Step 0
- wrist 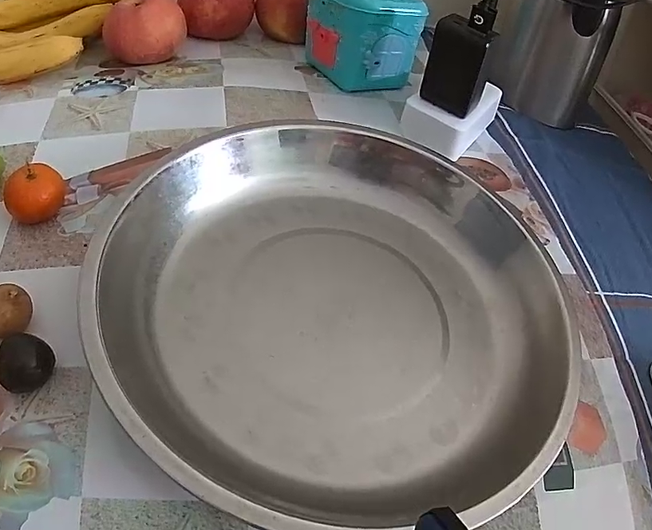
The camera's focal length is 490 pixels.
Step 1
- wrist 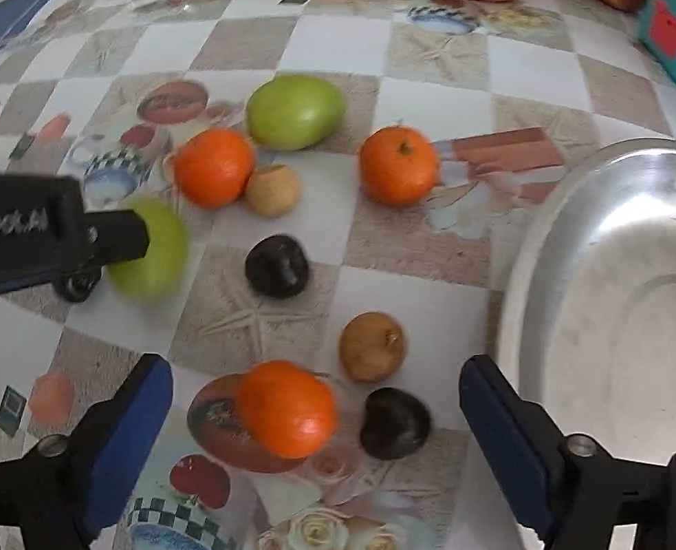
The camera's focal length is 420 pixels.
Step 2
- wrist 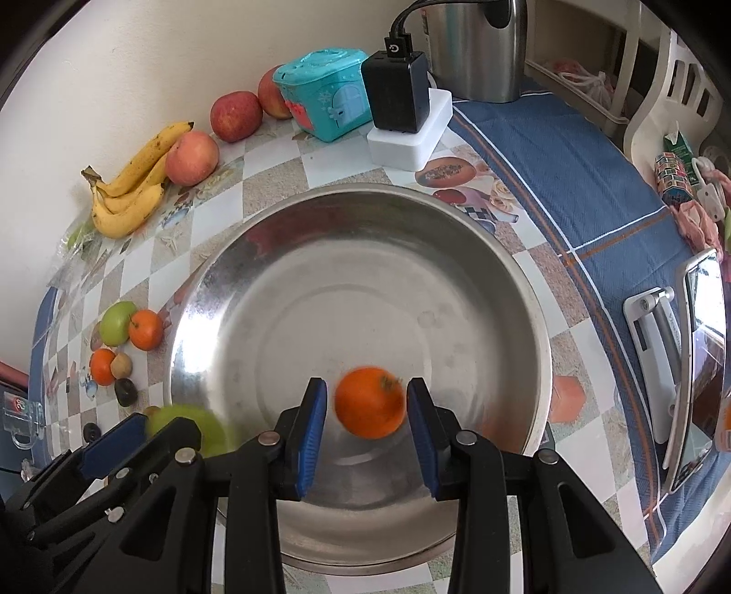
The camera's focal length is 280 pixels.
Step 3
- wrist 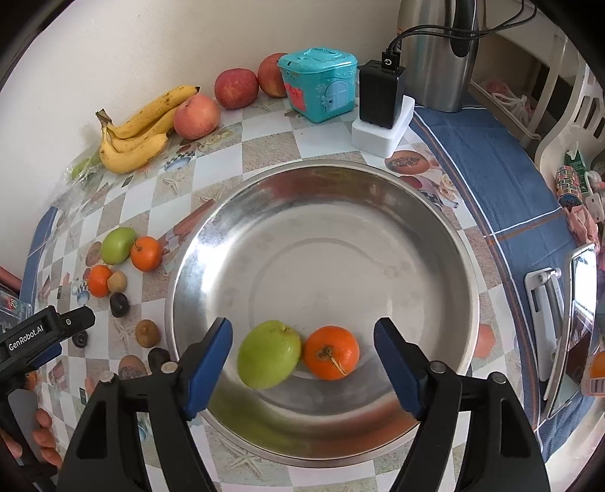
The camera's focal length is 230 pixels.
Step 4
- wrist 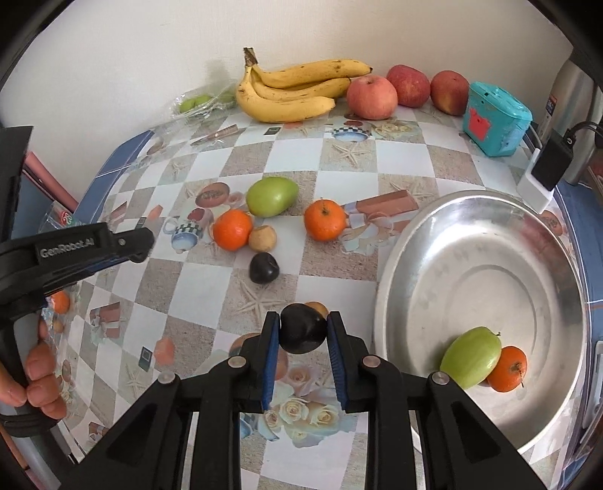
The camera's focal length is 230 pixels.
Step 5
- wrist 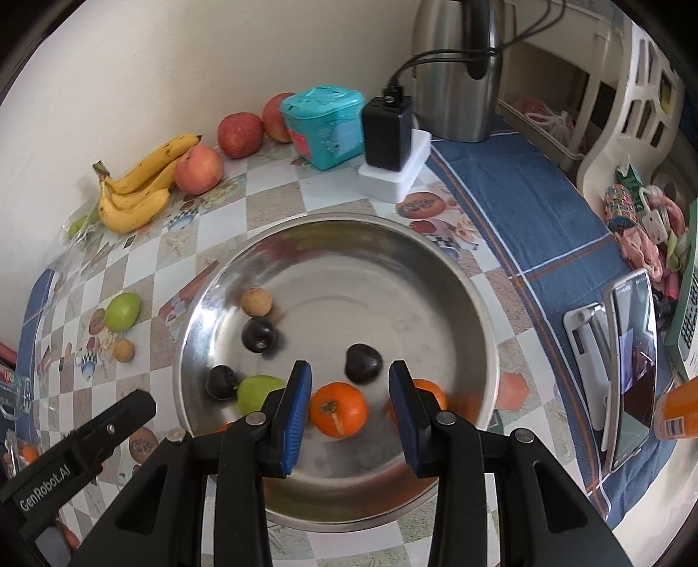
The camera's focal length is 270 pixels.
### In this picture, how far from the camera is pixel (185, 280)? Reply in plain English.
It's 25.0 cm away.

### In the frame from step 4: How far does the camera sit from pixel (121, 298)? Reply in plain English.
I'd estimate 23.6 cm.

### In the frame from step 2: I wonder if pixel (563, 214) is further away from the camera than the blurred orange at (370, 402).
Yes

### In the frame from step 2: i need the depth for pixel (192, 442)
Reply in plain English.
About 10.2 cm from the camera.

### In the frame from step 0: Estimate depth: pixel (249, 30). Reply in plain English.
I'd estimate 46.7 cm.

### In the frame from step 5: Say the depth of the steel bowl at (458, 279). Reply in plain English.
Roughly 17.6 cm from the viewpoint.

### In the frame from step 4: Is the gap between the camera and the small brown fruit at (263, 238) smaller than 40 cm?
Yes

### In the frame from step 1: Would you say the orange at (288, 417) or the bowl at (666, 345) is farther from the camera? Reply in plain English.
The bowl, I'd say.

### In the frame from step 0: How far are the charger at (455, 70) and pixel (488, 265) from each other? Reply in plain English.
I'd say 14.1 cm.

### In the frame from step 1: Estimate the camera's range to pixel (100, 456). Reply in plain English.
Close to 6.8 cm.

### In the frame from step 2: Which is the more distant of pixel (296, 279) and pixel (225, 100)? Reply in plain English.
Pixel (225, 100) is more distant.

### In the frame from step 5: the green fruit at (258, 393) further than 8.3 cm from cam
Yes

